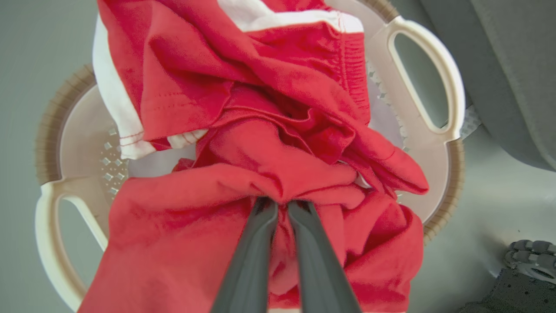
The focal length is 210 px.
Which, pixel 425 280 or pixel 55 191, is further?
pixel 425 280

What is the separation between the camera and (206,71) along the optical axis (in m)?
0.12

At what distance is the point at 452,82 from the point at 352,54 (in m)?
0.09

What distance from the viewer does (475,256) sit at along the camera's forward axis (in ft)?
1.20

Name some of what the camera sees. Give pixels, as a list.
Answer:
- clothing (260, 174)

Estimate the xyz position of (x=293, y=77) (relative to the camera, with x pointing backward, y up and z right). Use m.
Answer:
(-0.117, 0.049, 0.008)

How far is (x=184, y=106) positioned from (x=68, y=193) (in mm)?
115

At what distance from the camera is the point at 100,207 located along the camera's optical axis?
16.5 centimetres

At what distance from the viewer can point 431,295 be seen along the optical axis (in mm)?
352

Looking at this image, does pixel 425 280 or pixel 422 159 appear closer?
pixel 422 159

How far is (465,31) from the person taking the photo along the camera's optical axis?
273 mm

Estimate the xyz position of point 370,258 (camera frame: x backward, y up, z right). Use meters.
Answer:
(-0.114, -0.050, 0.049)

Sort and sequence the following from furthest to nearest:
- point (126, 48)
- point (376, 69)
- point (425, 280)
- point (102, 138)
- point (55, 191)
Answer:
1. point (425, 280)
2. point (376, 69)
3. point (102, 138)
4. point (55, 191)
5. point (126, 48)

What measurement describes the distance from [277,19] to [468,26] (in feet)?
0.97

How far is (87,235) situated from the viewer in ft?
0.91

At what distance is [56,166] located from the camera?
141 mm

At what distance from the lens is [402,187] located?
145mm

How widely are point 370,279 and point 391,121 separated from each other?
0.17 meters
